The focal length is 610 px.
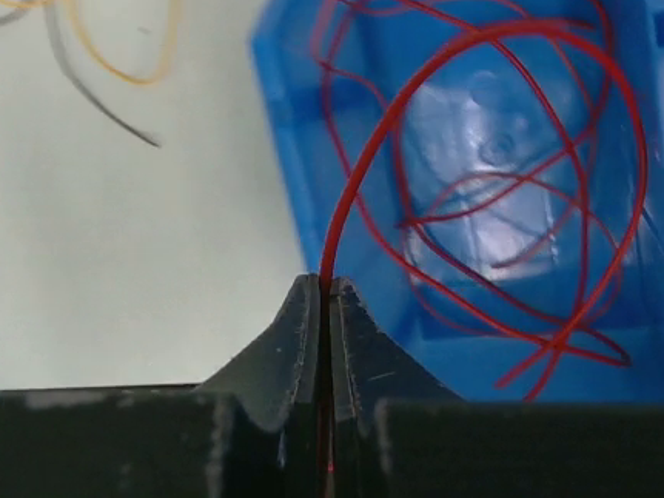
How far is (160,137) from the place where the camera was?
39.4cm

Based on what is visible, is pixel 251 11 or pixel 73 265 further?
pixel 73 265

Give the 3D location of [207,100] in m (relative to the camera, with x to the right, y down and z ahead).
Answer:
(-0.078, -0.093, 0.374)

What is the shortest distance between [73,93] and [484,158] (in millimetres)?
278

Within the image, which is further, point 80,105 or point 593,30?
point 80,105

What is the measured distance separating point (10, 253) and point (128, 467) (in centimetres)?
50.3

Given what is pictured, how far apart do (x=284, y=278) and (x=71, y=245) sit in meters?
0.173

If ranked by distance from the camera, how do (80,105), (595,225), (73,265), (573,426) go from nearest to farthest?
(573,426)
(595,225)
(80,105)
(73,265)

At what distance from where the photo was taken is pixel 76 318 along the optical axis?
0.471 metres

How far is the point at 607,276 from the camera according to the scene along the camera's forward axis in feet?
1.044

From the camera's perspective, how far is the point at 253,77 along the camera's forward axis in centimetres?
35.9

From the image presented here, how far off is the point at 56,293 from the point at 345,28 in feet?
1.045

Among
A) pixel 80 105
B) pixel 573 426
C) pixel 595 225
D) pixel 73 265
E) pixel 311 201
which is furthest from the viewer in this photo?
pixel 73 265

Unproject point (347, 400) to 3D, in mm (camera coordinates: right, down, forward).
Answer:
(2, 19, 78)

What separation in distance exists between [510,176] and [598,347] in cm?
10.2

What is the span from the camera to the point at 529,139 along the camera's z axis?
1.036 ft

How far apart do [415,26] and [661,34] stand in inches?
5.81

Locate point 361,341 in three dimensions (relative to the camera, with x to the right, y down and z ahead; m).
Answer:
(0.005, 0.015, 0.101)

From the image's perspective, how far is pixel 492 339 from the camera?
353 mm

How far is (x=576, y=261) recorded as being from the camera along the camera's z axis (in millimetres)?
327

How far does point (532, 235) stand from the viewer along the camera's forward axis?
0.331 m

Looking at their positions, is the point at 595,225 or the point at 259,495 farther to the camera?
the point at 595,225

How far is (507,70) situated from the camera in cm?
30.8
